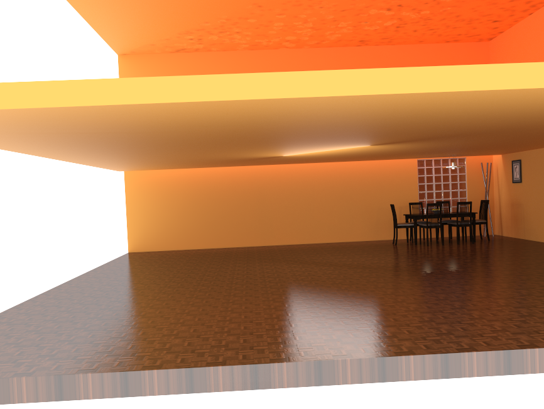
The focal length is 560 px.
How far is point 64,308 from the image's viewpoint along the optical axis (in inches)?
230

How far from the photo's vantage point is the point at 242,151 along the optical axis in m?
7.72

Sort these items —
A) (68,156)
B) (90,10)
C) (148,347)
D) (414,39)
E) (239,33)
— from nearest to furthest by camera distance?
(148,347)
(68,156)
(90,10)
(239,33)
(414,39)

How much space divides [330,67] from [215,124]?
25.7ft

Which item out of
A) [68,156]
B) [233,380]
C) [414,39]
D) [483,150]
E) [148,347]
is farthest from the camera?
[414,39]

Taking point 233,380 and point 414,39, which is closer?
point 233,380

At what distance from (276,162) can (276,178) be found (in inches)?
46.9

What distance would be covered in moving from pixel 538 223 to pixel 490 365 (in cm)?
759

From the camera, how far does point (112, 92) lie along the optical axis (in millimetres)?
3553

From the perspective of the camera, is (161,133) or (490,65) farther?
(161,133)

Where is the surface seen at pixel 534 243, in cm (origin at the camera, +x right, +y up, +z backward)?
(478, -70, -1015)

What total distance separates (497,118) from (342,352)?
2.85 m

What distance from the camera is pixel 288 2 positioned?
9.07 meters

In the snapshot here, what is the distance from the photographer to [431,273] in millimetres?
7129

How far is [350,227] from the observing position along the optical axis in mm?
12088

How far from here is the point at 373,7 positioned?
9543mm

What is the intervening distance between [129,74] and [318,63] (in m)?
4.05

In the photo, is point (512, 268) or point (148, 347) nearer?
point (148, 347)

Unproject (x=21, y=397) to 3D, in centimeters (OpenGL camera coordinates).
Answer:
(-161, -124, -356)

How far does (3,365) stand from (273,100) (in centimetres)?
261

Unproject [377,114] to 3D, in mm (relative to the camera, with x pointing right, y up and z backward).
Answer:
(866, 737, -4600)

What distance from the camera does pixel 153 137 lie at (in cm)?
551

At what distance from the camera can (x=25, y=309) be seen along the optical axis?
5.88 m
